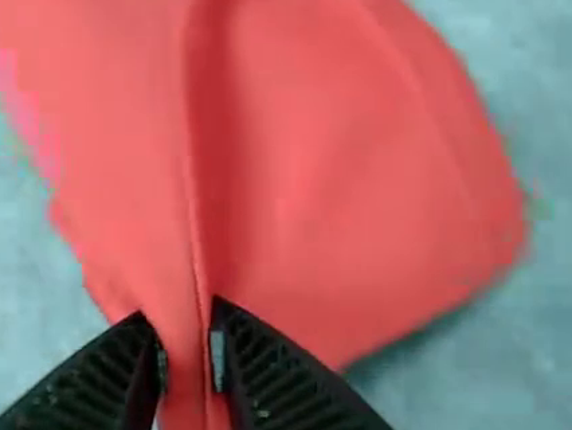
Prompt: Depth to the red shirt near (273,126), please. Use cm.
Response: 15.4 cm

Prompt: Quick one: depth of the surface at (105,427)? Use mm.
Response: 89 mm

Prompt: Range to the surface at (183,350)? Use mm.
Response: 123 mm

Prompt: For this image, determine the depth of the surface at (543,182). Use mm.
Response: 162 mm

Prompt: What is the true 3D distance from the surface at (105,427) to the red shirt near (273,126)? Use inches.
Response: 3.4 in

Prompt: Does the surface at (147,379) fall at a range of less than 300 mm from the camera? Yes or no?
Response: yes

